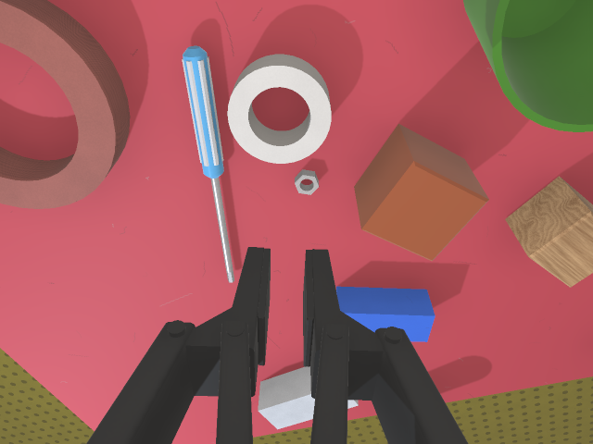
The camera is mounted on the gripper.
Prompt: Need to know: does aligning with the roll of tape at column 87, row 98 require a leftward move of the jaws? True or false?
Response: true

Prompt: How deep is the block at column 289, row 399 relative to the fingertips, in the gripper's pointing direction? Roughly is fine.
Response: approximately 10 centimetres

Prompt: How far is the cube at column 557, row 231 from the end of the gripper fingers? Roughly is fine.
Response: approximately 18 centimetres

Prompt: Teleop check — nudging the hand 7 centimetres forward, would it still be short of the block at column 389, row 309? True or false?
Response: true

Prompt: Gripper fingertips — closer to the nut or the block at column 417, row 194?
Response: the block

